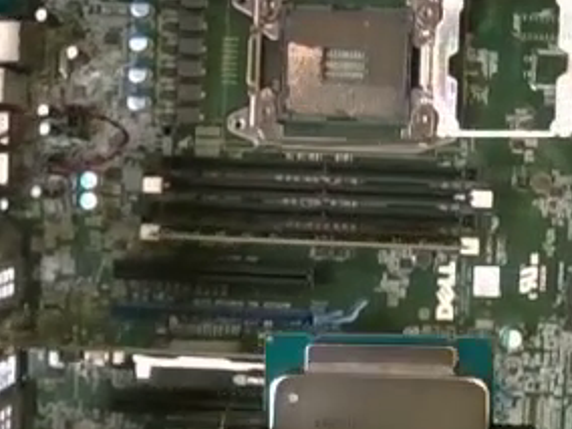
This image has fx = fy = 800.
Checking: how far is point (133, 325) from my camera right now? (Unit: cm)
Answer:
36.2
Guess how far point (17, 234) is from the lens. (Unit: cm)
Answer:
36.8
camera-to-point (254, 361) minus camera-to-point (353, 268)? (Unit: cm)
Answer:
-6.6
